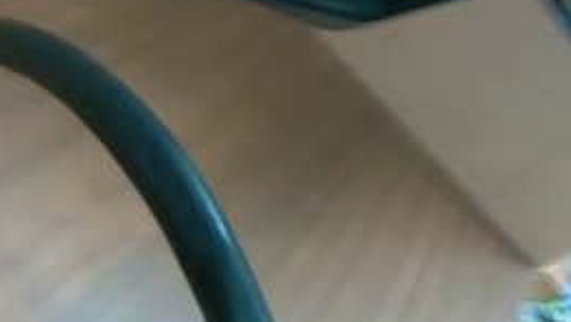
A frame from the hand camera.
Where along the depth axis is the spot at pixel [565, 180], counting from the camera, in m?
0.912 meters

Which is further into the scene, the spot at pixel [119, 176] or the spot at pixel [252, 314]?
the spot at pixel [119, 176]

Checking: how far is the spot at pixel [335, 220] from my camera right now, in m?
0.763 meters

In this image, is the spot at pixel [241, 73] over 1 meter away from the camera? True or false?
false

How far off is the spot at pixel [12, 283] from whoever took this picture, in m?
0.496 meters

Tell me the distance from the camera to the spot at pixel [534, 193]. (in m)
0.938 meters

